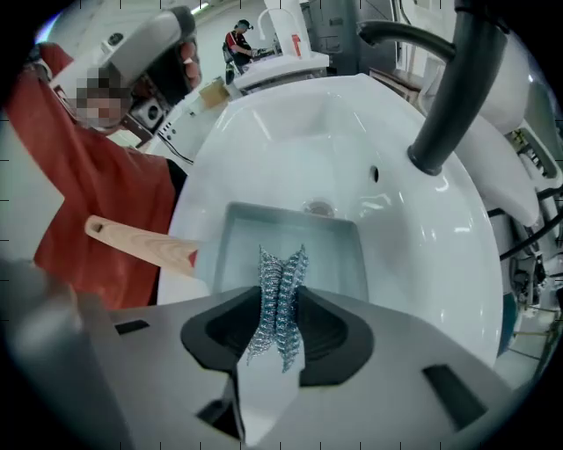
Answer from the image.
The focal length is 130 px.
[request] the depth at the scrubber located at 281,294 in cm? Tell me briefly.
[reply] Depth: 9.8 cm.
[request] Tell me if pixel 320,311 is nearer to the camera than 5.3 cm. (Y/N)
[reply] N
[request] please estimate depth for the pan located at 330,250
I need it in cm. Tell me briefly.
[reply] 20.2 cm.
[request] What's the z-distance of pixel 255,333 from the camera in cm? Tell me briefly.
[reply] Close to 9.2 cm.
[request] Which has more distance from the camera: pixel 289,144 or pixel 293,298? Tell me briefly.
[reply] Pixel 289,144 is more distant.
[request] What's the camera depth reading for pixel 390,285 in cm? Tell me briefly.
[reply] It's 12.7 cm away.
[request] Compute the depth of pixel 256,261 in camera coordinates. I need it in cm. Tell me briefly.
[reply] It's roughly 17.5 cm from the lens.
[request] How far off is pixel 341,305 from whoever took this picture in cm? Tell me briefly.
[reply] Roughly 6.9 cm from the viewpoint.
